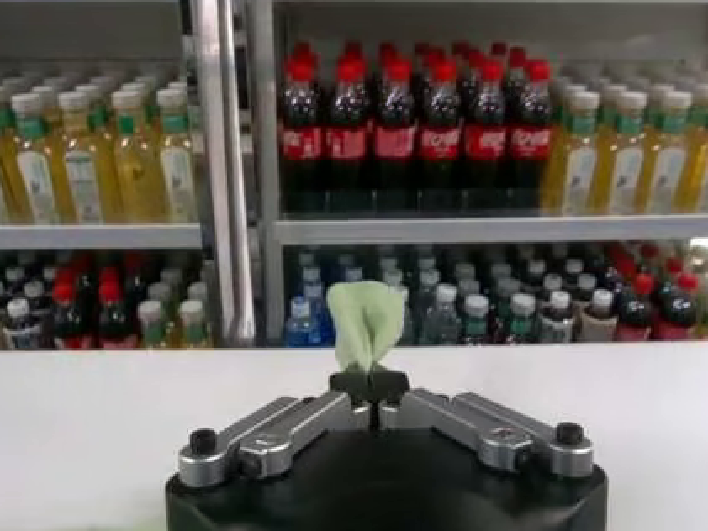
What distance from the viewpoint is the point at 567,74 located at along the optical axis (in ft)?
3.355

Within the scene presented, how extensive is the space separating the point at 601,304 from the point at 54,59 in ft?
3.719

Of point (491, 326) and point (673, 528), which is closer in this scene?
point (673, 528)

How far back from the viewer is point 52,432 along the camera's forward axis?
33.2 centimetres

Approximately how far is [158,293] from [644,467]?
0.857 m

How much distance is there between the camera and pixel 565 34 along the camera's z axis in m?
1.115

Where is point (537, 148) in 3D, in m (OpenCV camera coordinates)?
(0.286, -0.183, 0.855)

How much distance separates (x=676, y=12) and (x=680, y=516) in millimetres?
1171

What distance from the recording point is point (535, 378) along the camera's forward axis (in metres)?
0.386

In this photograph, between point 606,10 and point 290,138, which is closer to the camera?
point 290,138

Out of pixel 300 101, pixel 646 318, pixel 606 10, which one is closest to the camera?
pixel 300 101

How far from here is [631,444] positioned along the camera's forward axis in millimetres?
328

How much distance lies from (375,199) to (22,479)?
665 millimetres

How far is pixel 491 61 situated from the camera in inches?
33.13

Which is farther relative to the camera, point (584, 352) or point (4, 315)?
point (4, 315)

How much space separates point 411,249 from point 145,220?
50.0 cm

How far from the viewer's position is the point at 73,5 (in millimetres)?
1034

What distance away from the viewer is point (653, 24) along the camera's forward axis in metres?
1.124

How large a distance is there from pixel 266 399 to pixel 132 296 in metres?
0.692

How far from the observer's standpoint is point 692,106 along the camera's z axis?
0.852 meters

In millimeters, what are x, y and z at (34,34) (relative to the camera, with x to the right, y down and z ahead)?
(-622, -449, 1054)

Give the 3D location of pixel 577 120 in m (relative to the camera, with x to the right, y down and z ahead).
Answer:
(0.345, -0.224, 0.842)

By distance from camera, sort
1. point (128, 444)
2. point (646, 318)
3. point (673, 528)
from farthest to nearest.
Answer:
point (646, 318) → point (128, 444) → point (673, 528)
